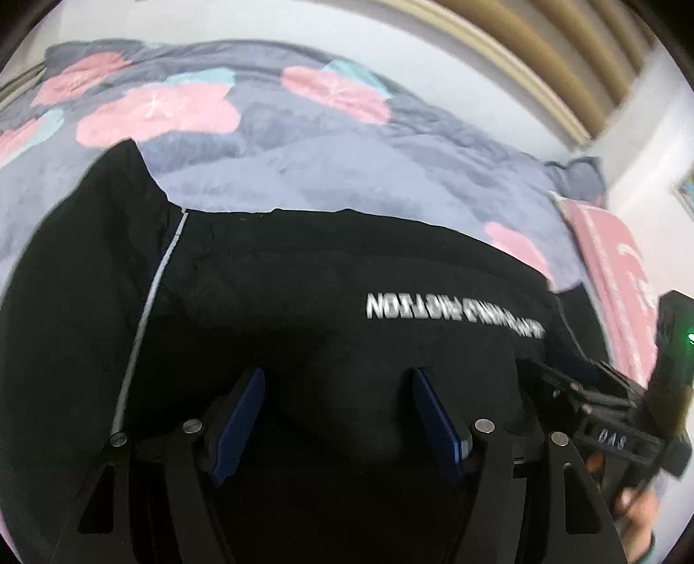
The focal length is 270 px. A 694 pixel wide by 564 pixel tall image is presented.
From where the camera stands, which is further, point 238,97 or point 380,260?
point 238,97

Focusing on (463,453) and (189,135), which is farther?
(189,135)

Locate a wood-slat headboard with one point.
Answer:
[546, 53]

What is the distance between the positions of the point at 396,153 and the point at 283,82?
26.3cm

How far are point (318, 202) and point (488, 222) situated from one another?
293mm

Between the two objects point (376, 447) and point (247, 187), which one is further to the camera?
point (247, 187)

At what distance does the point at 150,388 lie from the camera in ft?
0.315

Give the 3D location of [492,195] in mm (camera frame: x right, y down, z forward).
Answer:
(286, -173, 468)

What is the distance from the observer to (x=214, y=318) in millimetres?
128

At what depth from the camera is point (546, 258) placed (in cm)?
43.7

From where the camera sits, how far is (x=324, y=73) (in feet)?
1.532

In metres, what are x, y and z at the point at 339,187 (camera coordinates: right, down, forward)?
(-0.008, -0.106, 0.298)

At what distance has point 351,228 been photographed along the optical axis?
18.0cm

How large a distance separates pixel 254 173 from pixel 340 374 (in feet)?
0.789

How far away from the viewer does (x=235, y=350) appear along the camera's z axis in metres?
0.121

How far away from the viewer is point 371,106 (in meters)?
0.474

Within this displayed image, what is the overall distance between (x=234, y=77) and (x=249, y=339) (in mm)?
508

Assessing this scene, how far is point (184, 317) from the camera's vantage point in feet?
0.407
